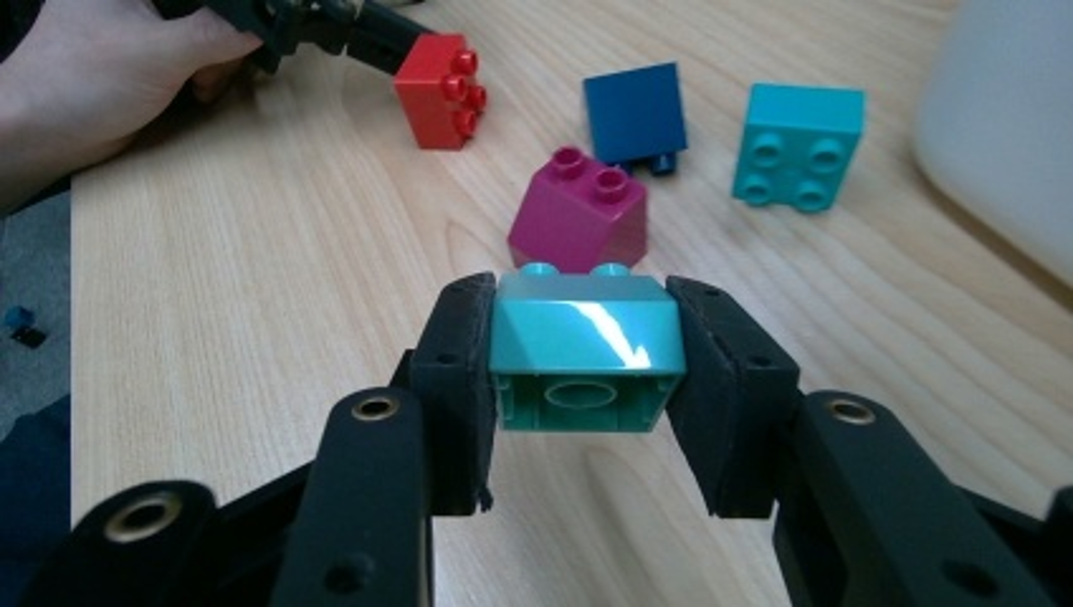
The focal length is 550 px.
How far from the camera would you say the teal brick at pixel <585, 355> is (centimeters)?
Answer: 9.2 cm
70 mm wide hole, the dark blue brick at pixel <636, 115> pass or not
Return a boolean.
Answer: true
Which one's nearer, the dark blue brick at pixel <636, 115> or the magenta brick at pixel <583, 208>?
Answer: the magenta brick
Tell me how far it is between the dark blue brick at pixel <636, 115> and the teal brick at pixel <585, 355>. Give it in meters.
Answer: 0.118 m
